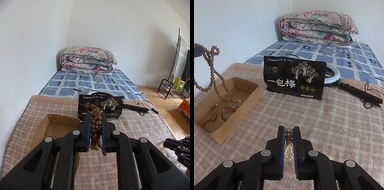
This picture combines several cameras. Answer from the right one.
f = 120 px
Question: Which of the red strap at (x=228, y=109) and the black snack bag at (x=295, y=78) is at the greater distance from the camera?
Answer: the black snack bag

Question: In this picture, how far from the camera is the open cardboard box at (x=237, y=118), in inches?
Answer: 14.6 in

